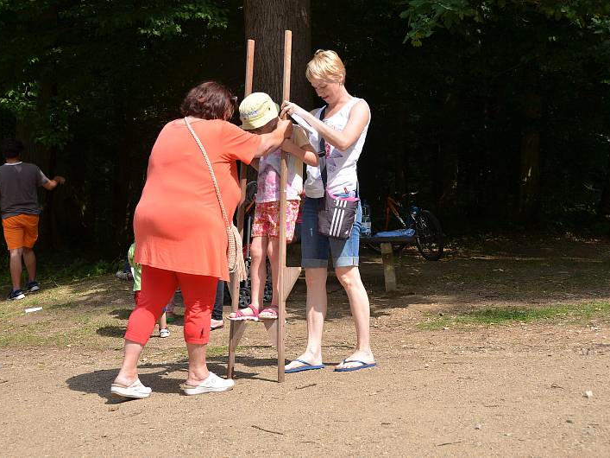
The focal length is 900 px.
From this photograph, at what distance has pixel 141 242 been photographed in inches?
196

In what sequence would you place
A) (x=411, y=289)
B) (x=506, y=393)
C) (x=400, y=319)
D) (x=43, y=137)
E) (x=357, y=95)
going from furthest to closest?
(x=357, y=95) → (x=43, y=137) → (x=411, y=289) → (x=400, y=319) → (x=506, y=393)

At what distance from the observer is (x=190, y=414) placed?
4.79 m

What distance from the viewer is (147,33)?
1256 cm

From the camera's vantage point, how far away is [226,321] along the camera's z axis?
339 inches

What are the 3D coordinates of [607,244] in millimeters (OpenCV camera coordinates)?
(5685, 300, 16724)

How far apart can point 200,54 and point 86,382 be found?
35.8 ft

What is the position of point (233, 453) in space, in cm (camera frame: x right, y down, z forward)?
(-33, 104, 416)

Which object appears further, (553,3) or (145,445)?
(553,3)

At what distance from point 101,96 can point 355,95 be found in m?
5.09

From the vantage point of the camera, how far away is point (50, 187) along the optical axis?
441 inches

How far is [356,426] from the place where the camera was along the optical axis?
439 centimetres

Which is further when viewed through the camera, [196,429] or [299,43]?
[299,43]

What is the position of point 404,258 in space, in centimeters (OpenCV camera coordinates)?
(155, 46, 1396)

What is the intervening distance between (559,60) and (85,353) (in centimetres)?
851

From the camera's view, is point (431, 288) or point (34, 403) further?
point (431, 288)

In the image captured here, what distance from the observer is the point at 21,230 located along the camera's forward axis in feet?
36.6

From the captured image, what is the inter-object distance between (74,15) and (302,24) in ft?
16.3

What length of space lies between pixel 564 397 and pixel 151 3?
31.5ft

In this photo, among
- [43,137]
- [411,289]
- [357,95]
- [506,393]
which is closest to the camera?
[506,393]

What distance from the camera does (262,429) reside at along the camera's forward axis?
445 centimetres

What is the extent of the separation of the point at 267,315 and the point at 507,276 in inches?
262

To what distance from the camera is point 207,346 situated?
287 inches
